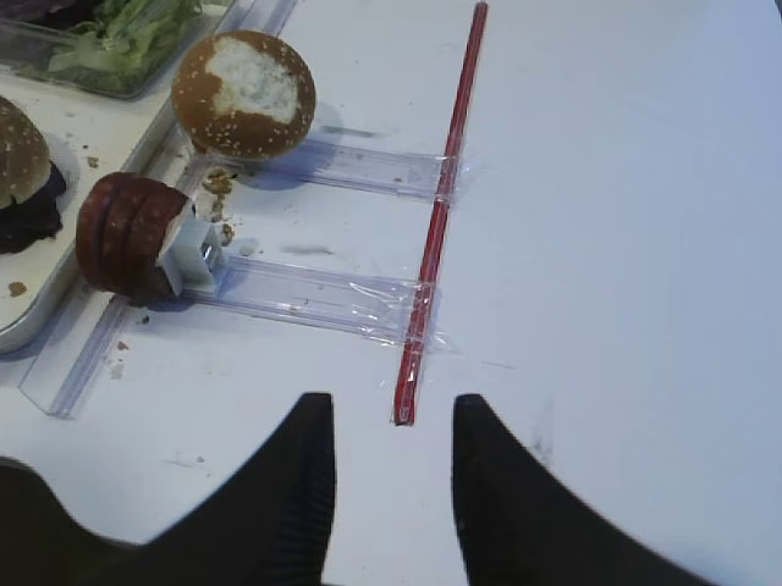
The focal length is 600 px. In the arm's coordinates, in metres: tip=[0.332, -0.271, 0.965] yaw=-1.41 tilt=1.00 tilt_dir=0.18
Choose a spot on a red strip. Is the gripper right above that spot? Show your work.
Red strip: at (430, 265)
Spot straight below the gripper: (395, 581)
Gap right in the image ≈ 0.021 m
Gap up in the image ≈ 0.171 m
Image right, in the arm's axes = (cos(yaw), sin(yaw)) = (cos(-1.41), sin(-1.41)) = (0.160, -0.987)
Image up, in the arm's axes = (-sin(yaw), cos(yaw)) = (0.987, 0.160)
Move = gap right * image right + gap up * image up = 0.021 * (0.160, -0.987) + 0.171 * (0.987, 0.160) = (0.172, 0.007) m
Target = tip + move = (0.332, -0.271) + (0.172, 0.007) = (0.504, -0.264) m
Distance to move = sqrt(0.172^2 + 0.007^2) = 0.172 m
Lined up (within 0.02 m)? 0.172 >= 0.02, so no
